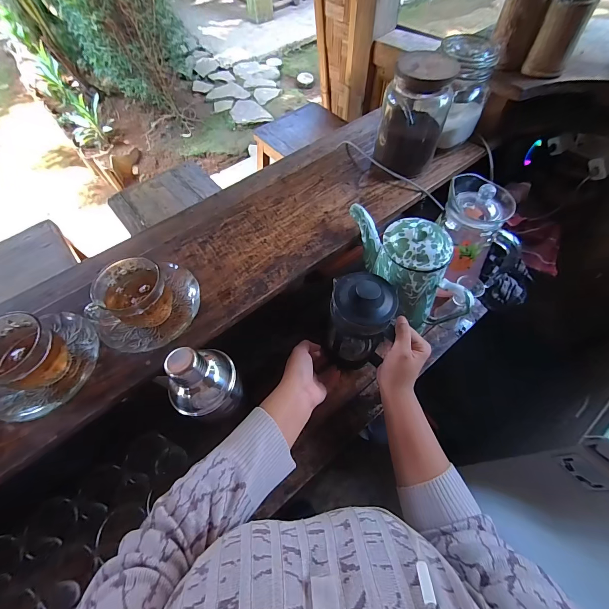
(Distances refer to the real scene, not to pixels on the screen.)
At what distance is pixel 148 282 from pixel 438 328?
0.487 meters

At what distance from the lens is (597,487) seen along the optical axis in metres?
0.556

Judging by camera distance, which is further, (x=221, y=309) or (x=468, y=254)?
(x=468, y=254)

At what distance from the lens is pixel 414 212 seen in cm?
75.0

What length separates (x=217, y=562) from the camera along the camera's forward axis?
241 mm

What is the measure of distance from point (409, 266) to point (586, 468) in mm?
526

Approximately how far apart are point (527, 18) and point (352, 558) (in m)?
0.780

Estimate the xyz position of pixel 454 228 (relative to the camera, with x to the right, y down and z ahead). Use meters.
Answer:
(0.238, -0.120, 0.484)

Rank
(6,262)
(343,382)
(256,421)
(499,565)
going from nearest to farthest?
1. (499,565)
2. (256,421)
3. (343,382)
4. (6,262)

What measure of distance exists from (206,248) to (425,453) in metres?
0.433

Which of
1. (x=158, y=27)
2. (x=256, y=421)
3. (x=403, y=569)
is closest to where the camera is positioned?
(x=403, y=569)

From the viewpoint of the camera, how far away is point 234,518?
317mm

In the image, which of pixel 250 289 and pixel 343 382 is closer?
pixel 250 289

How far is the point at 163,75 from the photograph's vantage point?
215.9cm

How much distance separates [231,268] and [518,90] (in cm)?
57.5

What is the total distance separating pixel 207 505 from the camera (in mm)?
308

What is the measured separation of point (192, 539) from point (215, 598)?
94 mm

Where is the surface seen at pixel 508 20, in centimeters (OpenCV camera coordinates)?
(34.1, -47.3, 51.0)

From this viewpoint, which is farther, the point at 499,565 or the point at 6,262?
the point at 6,262

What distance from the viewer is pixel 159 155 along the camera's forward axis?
238.2 cm

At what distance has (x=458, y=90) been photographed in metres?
0.549

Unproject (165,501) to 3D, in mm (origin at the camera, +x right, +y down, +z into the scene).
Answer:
(-142, 201, 312)

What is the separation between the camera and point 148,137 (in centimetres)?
240.0
